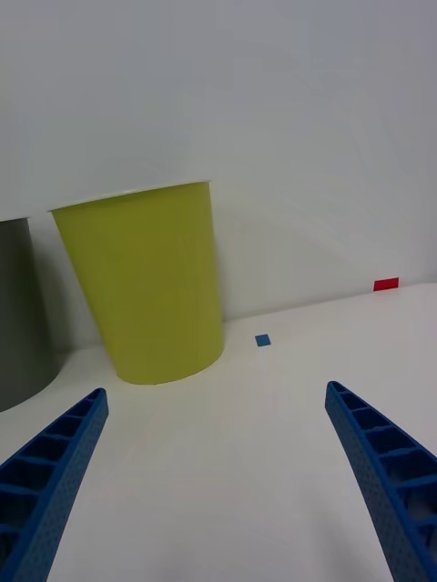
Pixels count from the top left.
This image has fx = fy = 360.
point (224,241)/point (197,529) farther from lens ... point (224,241)
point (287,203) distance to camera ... 22.6 in
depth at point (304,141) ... 21.4 in
